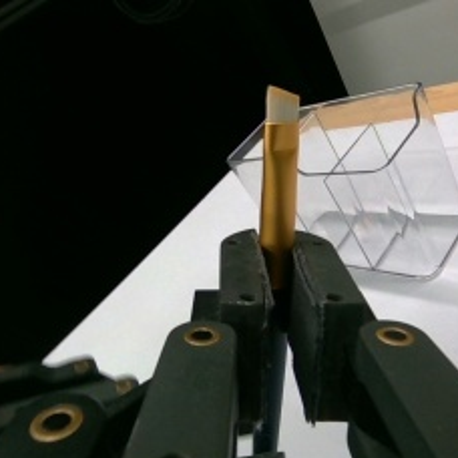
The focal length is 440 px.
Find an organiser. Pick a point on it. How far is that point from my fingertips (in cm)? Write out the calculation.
Where the fingertips would meet: pixel (270, 266), depth ≈ 11.2 cm
Organiser: pixel (380, 203), depth ≈ 24.5 cm
Ahead = object depth - fingertip depth = 24.5 - 11.2 = 13.3 cm
Right of the fingertips ≈ 7.2 cm
Down from the fingertips ≈ -2.7 cm
Distance = sqrt(ahead^2 + right^2 + down^2) = sqrt(13.3^2 + 7.2^2 + (-2.7)^2) = 15.4 cm
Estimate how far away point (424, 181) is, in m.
0.247
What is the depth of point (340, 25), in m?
1.450
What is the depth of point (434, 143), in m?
0.248
